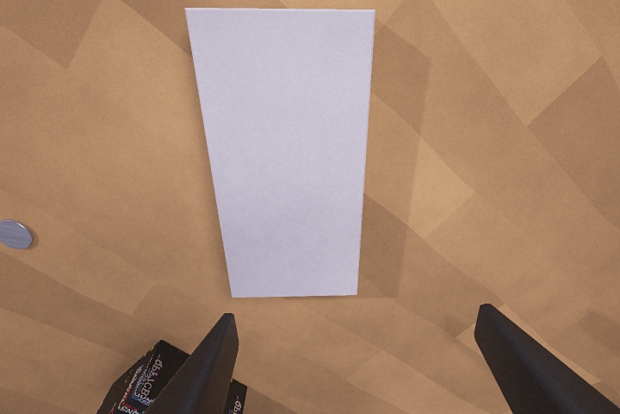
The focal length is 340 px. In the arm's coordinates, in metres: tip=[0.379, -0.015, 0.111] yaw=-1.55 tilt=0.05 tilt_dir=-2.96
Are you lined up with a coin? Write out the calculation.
Coin: pixel (13, 234)
Spot straight below the gripper: (343, 230)
Gap right in the picture ≈ -0.176 m
Gap up in the picture ≈ -0.008 m
Picture right, in the arm's axes = (cos(yaw), sin(yaw)) = (cos(-1.55), sin(-1.55)) = (0.021, -1.000)
Picture up, in the arm's axes = (-sin(yaw), cos(yaw)) = (1.000, 0.021)
Move = gap right × picture right + gap up × picture up = -0.176 × (0.021, -1.000) + (-0.008) × (1.000, 0.021) = (-0.012, 0.176) m
Target = tip + move = (0.379, -0.015) + (-0.012, 0.176) = (0.367, 0.161) m
Length of the move = √((-0.012)² + 0.176²) = 0.176 m
Lined up (within 0.02 m)? 0.176 ≥ 0.02, so no
